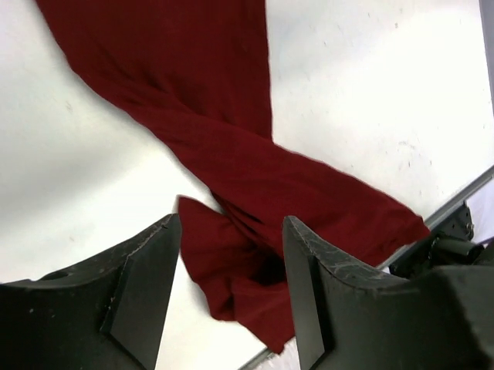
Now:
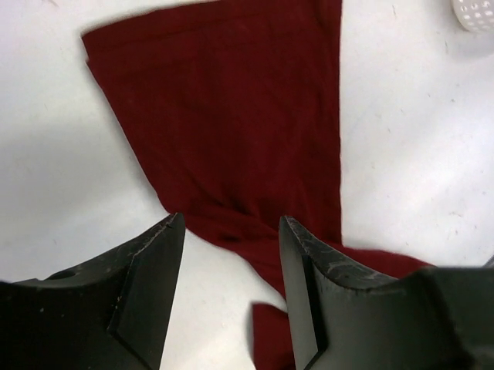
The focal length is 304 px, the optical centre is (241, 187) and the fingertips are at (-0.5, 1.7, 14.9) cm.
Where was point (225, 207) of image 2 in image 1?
[138, 81]
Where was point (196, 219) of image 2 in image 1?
[105, 85]
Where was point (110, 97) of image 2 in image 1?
out of view
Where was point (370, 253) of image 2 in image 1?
[311, 163]
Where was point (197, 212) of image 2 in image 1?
[107, 80]
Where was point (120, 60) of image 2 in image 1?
out of view
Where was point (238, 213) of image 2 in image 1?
[151, 87]
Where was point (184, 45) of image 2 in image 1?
out of view
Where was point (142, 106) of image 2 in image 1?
out of view
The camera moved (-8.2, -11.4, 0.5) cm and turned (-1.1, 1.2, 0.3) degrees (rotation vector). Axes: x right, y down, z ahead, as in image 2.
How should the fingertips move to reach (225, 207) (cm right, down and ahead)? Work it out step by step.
Same point in image 1: (138, 81)
Lens distortion: small
Without the rotation = (138, 81) rotated by (1.1, -1.2, -0.3) degrees = (130, 74)
Disparity in y = 74 - 207 = -133 px
Pixels from centre = 74 - 187 = -113 px
Depth = (focal length * move down - pixels from centre * move ahead) / disparity = (304 * (-11.4) - (-113) * 0.5) / (-133) = (-3465.6 - (-56.5)) / (-133) = -3409.1 / (-133) = 25.6 cm
Right of the camera = (x - centre x) * depth / focal length = (225 - 241) * 25.6 / 304 = -1.3 cm
Down from the camera = (y - centre y) * depth / focal length = (207 - 187) * 25.6 / 304 = 1.7 cm
From the fingertips = (right, down, depth) - fingertips = (-1.3, 1.7, 25.6) - (-0.5, 1.7, 14.9) = (-0.8, 0.0, 10.7) cm
If I closed now, would that point be between the fingertips? no
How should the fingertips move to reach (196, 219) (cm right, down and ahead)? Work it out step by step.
Same point in image 1: (105, 85)
Lens distortion: small
Without the rotation = (105, 85) rotated by (1.1, -1.2, -0.3) degrees = (96, 78)
Disparity in y = 78 - 219 = -141 px
Pixels from centre = 78 - 187 = -109 px
Depth = (focal length * move down - pixels from centre * move ahead) / disparity = (304 * (-11.4) - (-109) * 0.5) / (-141) = (-3465.6 - (-54.5)) / (-141) = -3411.1 / (-141) = 24.2 cm
Right of the camera = (x - centre x) * depth / focal length = (196 - 241) * 24.2 / 304 = -3.6 cm
Down from the camera = (y - centre y) * depth / focal length = (219 - 187) * 24.2 / 304 = 2.5 cm
From the fingertips = (right, down, depth) - fingertips = (-3.6, 2.5, 24.2) - (-0.5, 1.7, 14.9) = (-3.1, 0.8, 9.3) cm
If I closed now, would that point be between the fingertips? no
